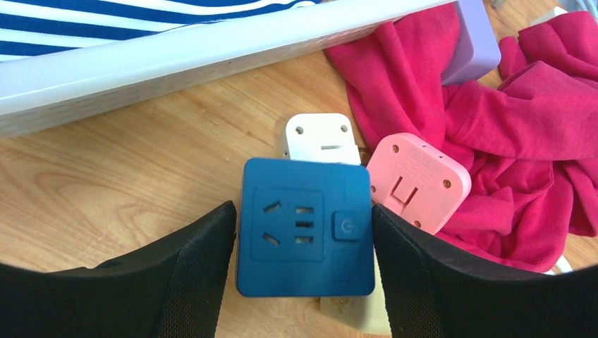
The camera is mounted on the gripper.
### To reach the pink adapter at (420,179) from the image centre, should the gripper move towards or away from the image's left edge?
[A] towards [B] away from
[B] away from

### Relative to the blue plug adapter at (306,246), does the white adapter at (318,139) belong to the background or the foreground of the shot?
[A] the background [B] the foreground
[A] the background

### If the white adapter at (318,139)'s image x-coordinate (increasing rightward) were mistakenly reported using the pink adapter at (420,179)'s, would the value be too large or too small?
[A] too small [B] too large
[B] too large

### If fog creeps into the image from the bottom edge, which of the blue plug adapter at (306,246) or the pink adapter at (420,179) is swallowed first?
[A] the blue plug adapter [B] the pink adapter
[A] the blue plug adapter

